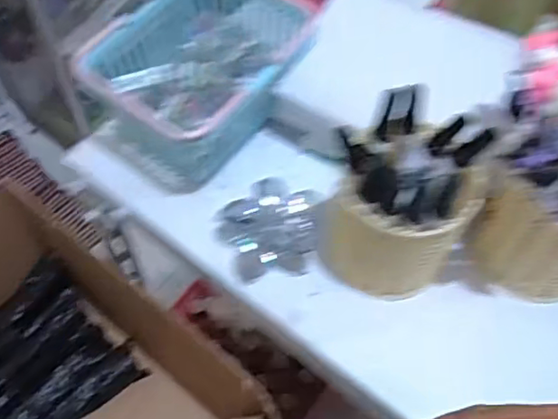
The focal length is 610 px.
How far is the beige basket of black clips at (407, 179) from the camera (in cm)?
40.7
